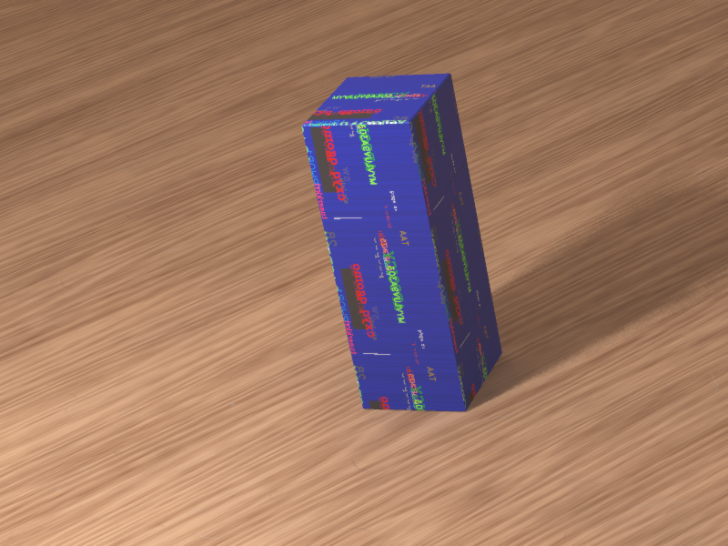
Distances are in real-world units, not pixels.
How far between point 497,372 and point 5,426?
1.067 ft

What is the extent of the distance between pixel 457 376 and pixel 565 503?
0.133 metres

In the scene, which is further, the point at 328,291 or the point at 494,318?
the point at 328,291

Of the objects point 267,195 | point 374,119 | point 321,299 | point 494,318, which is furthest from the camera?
point 267,195

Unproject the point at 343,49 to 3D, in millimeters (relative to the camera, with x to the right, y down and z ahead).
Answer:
(-18, -202, 1934)

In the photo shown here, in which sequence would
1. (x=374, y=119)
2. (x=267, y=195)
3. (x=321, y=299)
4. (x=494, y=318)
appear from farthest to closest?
(x=267, y=195)
(x=321, y=299)
(x=494, y=318)
(x=374, y=119)

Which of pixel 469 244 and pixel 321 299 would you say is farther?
pixel 321 299

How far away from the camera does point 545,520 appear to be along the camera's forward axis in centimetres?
117.6

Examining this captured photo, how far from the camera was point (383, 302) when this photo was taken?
4.212ft

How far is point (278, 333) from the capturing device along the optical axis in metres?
1.444

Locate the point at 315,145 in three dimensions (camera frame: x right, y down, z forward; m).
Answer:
(-0.028, -0.074, 1.249)

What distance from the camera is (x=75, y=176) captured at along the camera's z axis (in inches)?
69.91

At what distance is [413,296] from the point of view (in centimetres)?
127.4

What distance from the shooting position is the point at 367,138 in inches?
48.58

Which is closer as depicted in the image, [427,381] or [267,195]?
[427,381]

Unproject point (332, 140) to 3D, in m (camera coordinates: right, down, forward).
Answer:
(-0.018, -0.077, 1.243)

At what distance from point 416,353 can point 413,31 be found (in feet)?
2.304

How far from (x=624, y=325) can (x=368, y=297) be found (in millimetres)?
181

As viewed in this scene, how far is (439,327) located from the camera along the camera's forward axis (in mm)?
1277

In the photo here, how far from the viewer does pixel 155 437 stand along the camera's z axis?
1.346m

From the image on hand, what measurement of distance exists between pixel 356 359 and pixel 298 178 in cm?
39.4

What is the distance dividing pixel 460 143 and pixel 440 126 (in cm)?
3.2

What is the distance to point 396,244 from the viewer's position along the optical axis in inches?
49.64
